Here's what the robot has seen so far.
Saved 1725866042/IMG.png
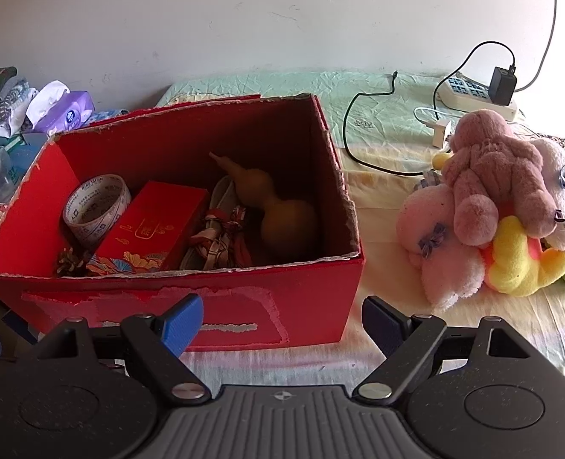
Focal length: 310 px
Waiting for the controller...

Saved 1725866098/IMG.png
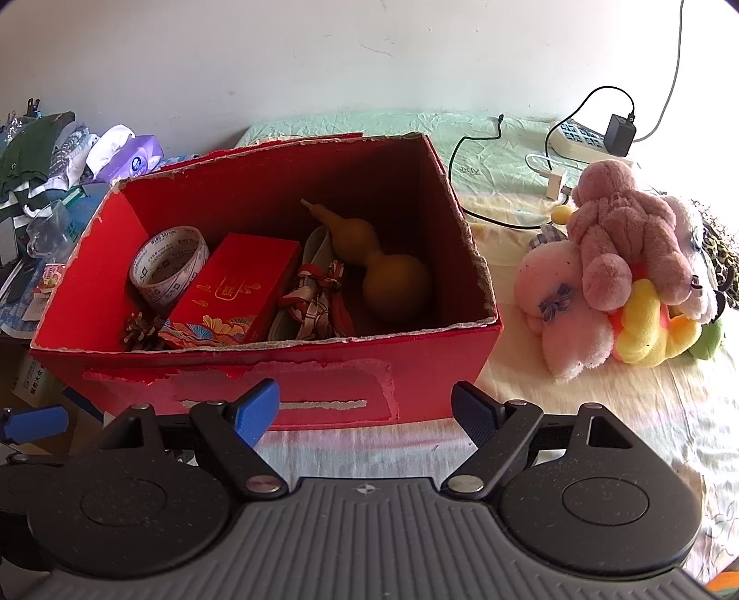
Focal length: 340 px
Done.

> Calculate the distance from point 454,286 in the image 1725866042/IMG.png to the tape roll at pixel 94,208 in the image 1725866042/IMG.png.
0.401 m.
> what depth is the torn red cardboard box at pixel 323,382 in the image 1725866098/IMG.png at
0.172 m.
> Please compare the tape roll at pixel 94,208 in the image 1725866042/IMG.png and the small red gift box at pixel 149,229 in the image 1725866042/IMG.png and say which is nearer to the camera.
The small red gift box.
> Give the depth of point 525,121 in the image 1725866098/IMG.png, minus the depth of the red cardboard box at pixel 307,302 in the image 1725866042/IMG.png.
0.368 m.
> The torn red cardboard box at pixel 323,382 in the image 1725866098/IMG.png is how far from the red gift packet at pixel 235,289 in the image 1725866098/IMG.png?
0.141 m.
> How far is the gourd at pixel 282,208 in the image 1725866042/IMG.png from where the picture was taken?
0.290 m.
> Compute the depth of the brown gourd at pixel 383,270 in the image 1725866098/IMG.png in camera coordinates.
0.271 m.
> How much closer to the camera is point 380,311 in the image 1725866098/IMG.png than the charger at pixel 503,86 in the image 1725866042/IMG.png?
0.154 m.
